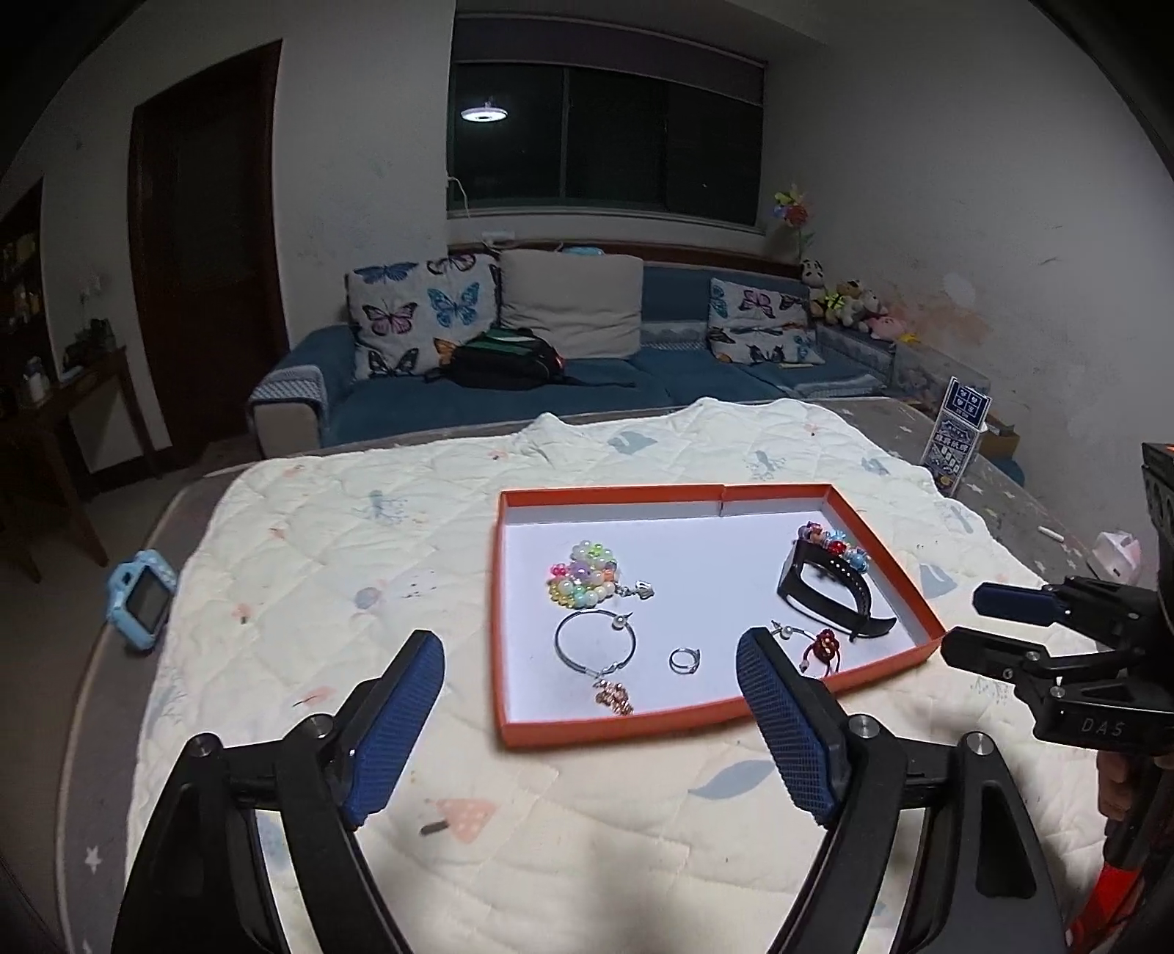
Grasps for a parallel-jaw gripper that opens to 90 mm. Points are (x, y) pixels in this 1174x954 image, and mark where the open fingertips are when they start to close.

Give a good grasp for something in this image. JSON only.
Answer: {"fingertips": [[475, 723], [531, 680]]}

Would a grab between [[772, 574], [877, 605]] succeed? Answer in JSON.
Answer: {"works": true}

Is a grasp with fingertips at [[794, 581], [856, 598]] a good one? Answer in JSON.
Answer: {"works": false, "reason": "too_narrow"}

